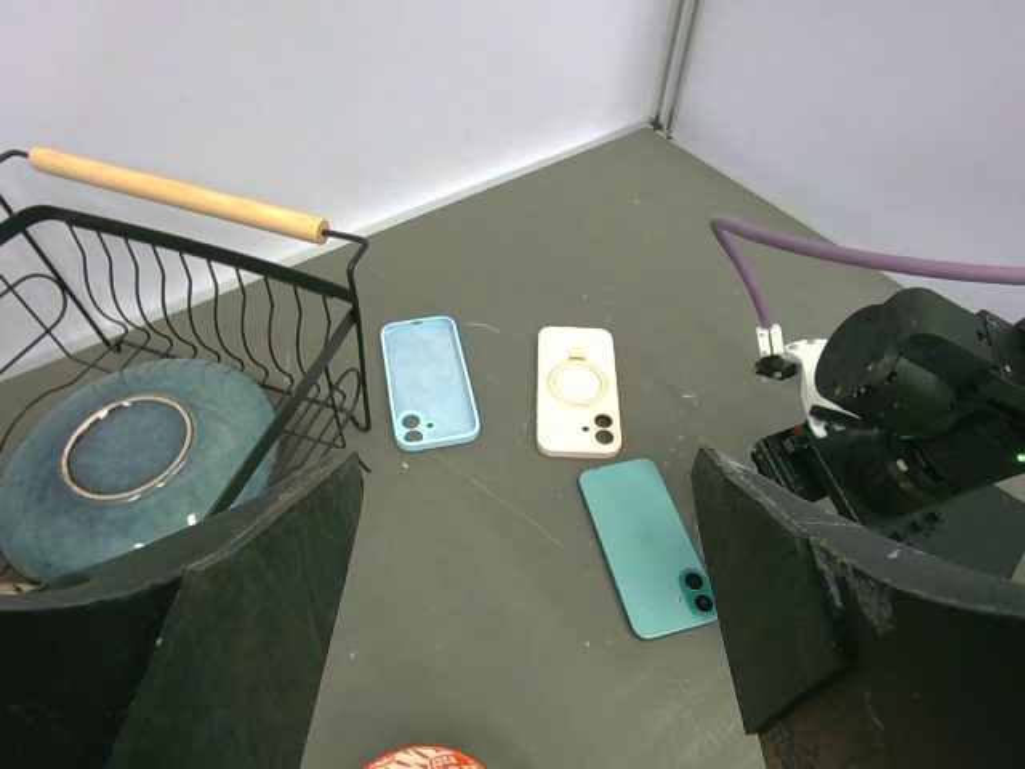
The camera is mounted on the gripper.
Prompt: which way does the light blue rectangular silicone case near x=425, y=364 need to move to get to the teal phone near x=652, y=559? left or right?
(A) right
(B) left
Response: A

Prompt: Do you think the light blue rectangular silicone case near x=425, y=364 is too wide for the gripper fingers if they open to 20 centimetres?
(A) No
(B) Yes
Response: A

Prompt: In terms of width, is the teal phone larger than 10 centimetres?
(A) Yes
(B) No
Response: B

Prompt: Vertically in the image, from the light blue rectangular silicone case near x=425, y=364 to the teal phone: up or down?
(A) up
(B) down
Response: B

